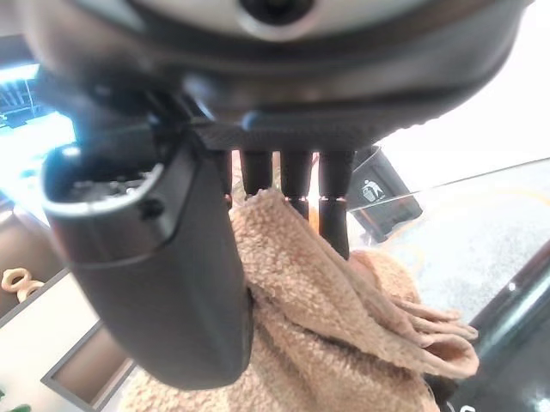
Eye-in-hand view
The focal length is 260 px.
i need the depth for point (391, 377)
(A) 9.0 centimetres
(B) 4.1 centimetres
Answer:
A
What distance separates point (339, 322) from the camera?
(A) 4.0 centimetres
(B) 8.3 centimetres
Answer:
B
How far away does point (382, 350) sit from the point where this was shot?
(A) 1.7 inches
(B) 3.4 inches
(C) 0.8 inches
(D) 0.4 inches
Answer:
B
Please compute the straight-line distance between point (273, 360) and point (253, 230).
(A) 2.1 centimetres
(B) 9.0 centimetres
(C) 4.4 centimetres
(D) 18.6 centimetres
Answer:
C
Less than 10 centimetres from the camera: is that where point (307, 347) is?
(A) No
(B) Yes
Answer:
B
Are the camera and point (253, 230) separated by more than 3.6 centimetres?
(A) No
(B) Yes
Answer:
B
